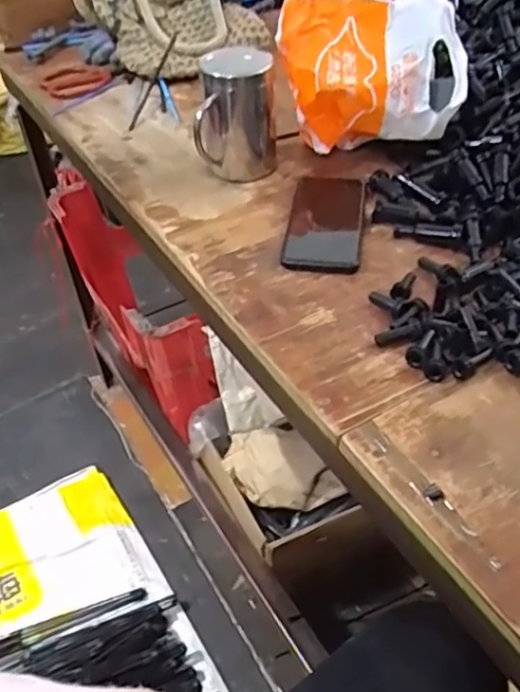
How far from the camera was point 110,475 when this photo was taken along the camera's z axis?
1.298 m

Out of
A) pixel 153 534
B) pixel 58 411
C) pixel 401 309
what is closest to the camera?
pixel 401 309

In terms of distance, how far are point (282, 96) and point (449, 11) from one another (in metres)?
0.243

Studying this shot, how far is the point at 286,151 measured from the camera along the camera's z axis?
2.481ft

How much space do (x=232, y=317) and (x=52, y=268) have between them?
1185 mm

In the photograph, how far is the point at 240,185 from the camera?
0.697 metres

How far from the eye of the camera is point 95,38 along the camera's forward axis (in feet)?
3.149

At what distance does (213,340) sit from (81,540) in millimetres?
565

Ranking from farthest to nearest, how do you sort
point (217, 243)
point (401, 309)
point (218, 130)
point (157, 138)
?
point (157, 138), point (218, 130), point (217, 243), point (401, 309)

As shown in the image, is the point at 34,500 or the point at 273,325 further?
the point at 34,500

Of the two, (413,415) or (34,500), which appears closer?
(413,415)

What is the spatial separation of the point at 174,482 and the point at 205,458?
22.2cm

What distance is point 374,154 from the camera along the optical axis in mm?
740

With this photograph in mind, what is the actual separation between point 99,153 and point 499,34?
21.43 inches

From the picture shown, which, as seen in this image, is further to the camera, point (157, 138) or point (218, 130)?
point (157, 138)

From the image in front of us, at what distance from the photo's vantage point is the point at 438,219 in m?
0.620

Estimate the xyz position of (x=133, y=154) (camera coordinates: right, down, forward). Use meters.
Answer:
(-0.152, -0.231, 0.767)

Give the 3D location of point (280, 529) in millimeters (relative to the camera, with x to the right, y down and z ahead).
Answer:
(33, 297, 1005)

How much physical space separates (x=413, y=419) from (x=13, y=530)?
3.238ft

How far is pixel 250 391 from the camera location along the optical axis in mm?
865

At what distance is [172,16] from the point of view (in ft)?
3.149

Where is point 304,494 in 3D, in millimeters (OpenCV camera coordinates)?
(70, 235, 982)

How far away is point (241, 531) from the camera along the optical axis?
1.030m
